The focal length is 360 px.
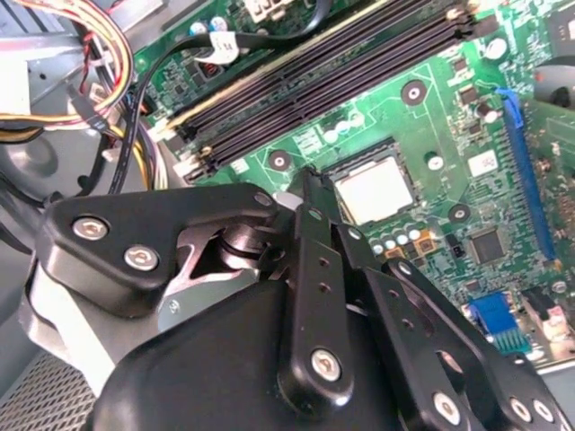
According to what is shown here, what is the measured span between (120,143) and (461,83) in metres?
0.182

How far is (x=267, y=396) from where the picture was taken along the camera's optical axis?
0.198 feet

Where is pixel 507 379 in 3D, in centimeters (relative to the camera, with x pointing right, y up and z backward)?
(5.4, -4.1, -8.6)

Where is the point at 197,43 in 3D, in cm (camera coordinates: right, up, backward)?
(-4.0, 7.6, -15.9)

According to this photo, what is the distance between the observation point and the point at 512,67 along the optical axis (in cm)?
16.5

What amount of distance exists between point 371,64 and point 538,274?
0.557 ft

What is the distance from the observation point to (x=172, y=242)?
81mm

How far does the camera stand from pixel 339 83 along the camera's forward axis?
0.169m

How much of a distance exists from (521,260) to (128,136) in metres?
0.237

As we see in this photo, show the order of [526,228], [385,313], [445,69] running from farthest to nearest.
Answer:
[526,228] → [445,69] → [385,313]

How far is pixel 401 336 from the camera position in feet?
0.257

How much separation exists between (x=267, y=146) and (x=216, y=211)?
0.100 m

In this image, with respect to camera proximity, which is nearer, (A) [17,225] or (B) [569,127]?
(B) [569,127]

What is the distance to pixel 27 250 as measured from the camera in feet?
0.551

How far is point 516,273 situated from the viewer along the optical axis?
0.221 m

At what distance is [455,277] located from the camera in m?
0.226

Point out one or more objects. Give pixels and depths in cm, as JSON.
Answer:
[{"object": "black-rimmed square socket", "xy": [357, 159], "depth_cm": 18.9}, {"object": "green motherboard", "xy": [431, 118], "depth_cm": 17.9}]

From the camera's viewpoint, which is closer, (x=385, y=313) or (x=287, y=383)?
(x=287, y=383)
